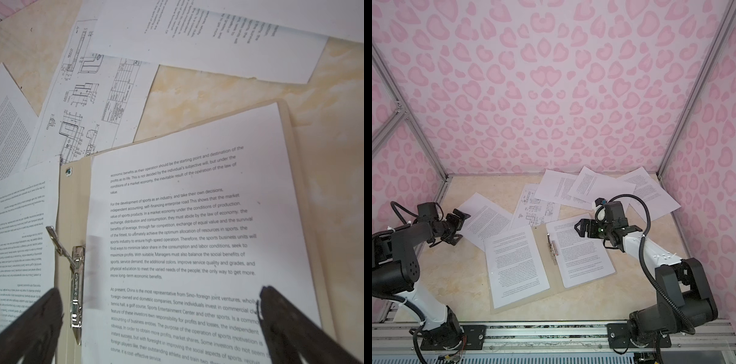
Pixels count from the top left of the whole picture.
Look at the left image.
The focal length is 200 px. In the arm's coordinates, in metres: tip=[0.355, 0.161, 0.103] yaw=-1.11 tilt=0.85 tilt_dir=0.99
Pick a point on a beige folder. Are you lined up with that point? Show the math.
Beige folder: pixel (72, 195)
Where the gripper would land if lowered straight down: (210, 270)
Error right in the image: about -0.181 m
Error up in the image: about 0.074 m
Image right, in the arm's axes = (cos(yaw), sin(yaw)) = (cos(-1.11), sin(-1.11)) = (0.445, -0.896)
Image up, in the arm's axes = (-sin(yaw), cos(yaw)) = (0.896, 0.445)
Move = error right * image right + error up * image up = -0.181 * (0.445, -0.896) + 0.074 * (0.896, 0.445) = (-0.014, 0.195) m
New position = tip + move = (0.355, 0.161) + (-0.014, 0.195) = (0.341, 0.356) m
Distance to move = sqrt((-0.014)^2 + 0.195^2) = 0.196 m
Lined up (within 0.02 m)? 0.196 >= 0.02, so no
